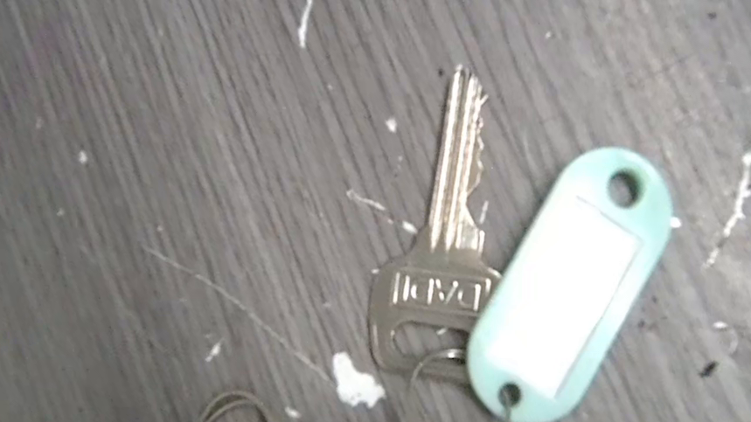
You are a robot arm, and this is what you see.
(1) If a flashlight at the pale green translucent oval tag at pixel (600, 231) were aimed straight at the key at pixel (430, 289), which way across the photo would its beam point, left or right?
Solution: left
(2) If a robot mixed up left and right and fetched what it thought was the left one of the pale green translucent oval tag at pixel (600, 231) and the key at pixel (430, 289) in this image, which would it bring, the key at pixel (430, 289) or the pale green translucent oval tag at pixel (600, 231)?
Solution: the pale green translucent oval tag
